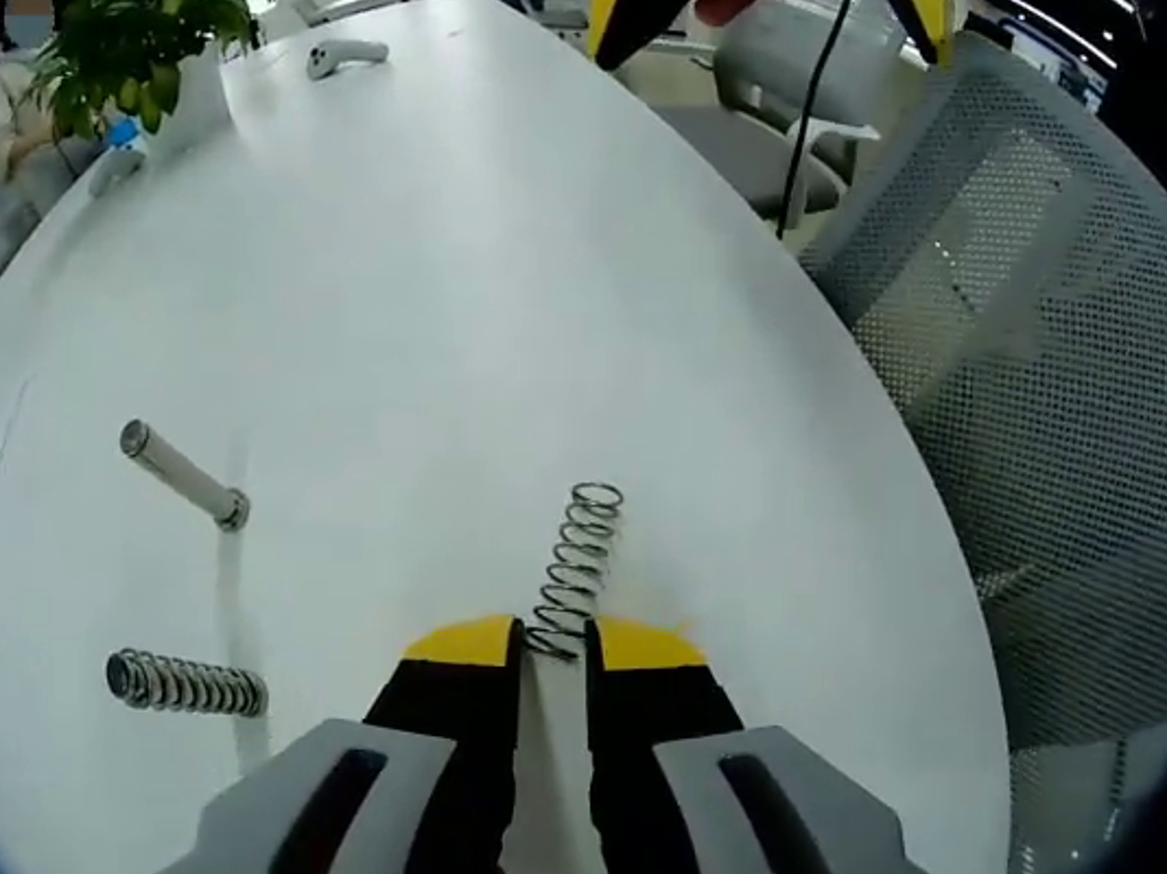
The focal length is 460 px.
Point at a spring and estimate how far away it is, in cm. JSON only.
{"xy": [578, 562], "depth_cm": 13.3}
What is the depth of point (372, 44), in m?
0.453
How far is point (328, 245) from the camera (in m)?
0.223
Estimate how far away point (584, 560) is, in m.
0.133
